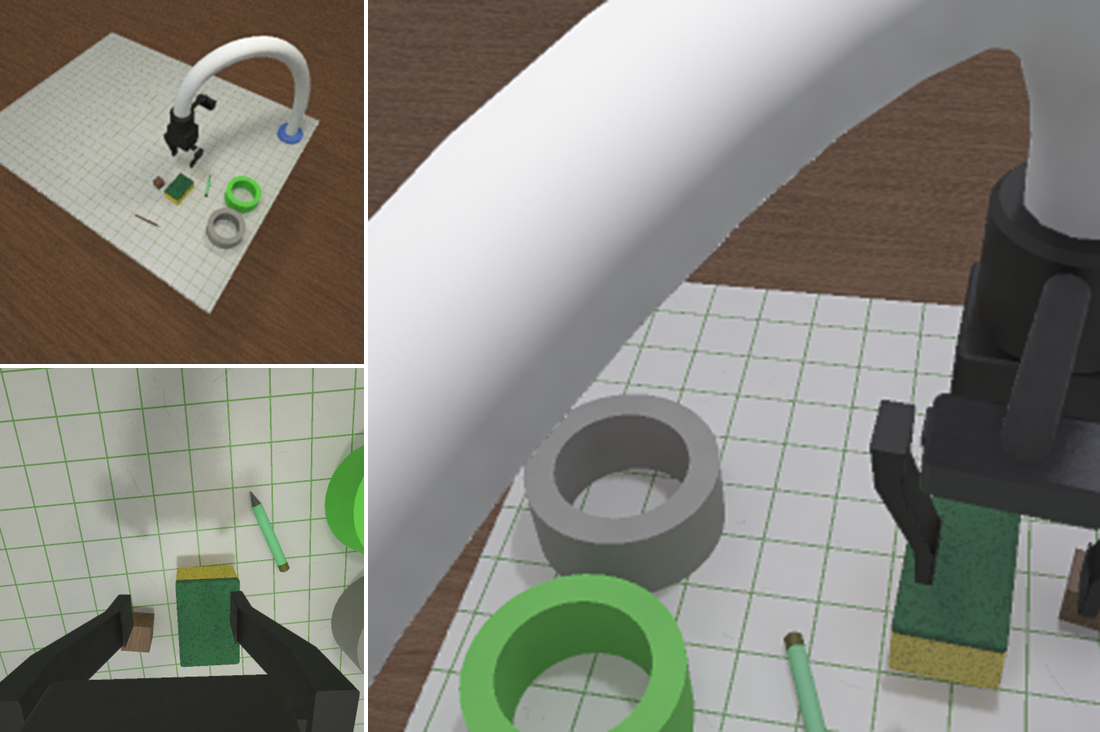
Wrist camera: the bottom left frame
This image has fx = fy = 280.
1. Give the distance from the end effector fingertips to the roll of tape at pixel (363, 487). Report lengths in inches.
6.6
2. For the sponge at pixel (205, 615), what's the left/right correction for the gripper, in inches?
right: 0.7
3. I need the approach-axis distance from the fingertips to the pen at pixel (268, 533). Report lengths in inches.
3.8
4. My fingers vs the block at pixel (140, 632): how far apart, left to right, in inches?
left: 1.7
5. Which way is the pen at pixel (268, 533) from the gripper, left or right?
right
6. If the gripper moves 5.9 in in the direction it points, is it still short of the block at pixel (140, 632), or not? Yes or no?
No.
